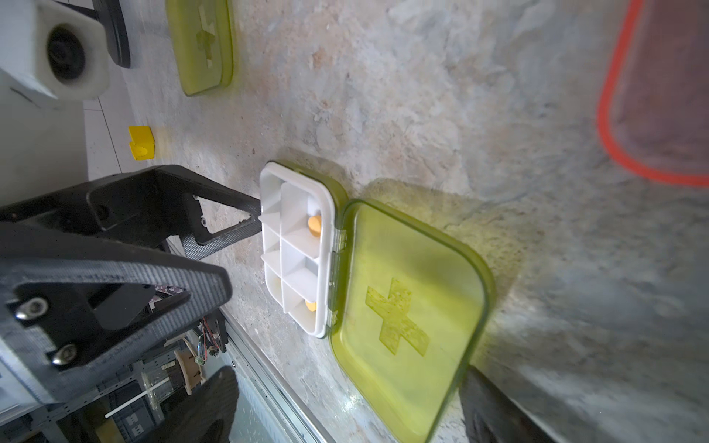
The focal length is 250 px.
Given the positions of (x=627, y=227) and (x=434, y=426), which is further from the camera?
(x=434, y=426)

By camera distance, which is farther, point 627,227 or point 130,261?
point 130,261

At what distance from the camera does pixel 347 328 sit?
15.2 cm

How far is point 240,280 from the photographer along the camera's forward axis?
0.28 meters

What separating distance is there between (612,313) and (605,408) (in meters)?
0.03

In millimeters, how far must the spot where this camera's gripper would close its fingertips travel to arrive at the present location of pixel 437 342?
42

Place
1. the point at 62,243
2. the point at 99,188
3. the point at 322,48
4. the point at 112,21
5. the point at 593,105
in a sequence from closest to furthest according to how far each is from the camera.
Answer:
the point at 593,105 → the point at 62,243 → the point at 322,48 → the point at 99,188 → the point at 112,21

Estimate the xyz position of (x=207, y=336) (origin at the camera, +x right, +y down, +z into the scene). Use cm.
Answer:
(-22.3, 15.6, 40.9)

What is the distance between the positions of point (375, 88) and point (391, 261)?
2.71 inches

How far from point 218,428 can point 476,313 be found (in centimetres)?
9.6

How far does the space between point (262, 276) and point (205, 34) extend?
7.41 inches

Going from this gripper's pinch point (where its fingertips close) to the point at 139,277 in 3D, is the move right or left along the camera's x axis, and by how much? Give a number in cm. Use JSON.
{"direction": "left", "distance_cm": 8.0}

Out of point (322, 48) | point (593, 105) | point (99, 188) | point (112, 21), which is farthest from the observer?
point (112, 21)

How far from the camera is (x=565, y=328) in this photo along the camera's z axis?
0.07m

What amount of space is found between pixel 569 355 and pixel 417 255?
0.177ft

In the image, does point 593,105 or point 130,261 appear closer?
point 593,105

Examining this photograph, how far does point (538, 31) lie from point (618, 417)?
4.02 inches

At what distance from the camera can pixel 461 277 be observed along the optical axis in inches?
3.64

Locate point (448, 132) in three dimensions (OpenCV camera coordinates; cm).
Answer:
(3.6, -3.3, 8.5)

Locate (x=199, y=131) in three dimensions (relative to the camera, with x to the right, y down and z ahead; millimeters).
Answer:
(-149, -99, 257)

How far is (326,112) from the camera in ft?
0.40

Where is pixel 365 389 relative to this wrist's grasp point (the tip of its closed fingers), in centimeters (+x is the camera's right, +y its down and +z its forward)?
(1.3, 3.6, 5.5)

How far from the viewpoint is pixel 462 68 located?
78 mm

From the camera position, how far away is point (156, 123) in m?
0.38

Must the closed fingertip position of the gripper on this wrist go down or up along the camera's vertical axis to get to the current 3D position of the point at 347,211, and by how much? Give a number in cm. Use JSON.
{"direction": "up", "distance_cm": 6.1}

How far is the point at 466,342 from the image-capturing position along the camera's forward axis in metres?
0.10

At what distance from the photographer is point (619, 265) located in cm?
6.4
